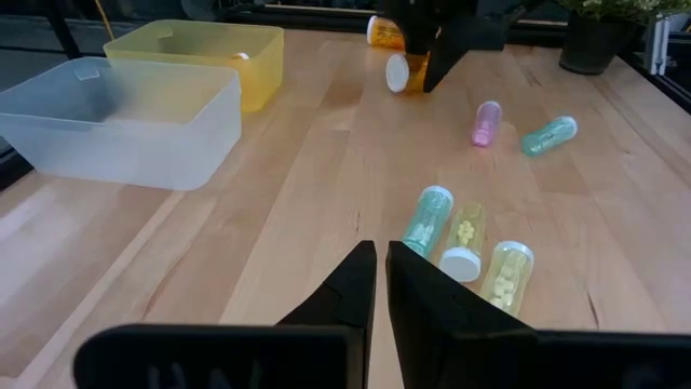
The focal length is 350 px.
In the photo, the pink bottle at (488,119) is found to the right of the gripper.
The left/right displacement of the white cap at (459,263) relative to the tool tip is 2.6 inches right.
The TCP must translate sideways to align with the teal bottle at (559,130), by 8.5 inches right.
Moving straight along its axis, the tool tip reaches the level of the teal bottle at (559,130) after 11.0 inches.
